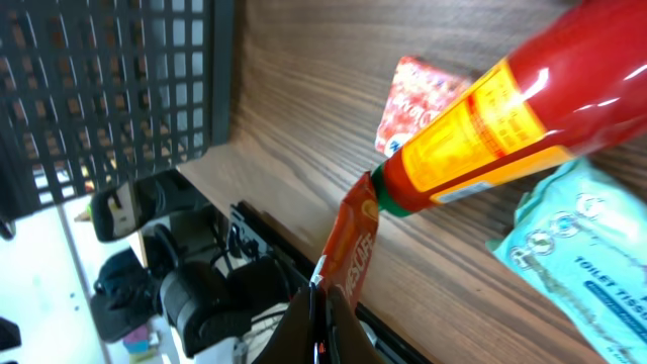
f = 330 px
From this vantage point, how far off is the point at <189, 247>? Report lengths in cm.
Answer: 236.1 cm
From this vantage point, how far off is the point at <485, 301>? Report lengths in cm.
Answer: 24.2 cm
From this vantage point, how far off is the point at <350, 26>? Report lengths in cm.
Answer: 27.7 cm
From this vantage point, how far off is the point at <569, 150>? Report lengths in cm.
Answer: 13.9 cm
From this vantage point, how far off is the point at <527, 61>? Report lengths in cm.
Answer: 13.8 cm
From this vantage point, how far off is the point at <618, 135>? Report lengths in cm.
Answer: 13.0 cm
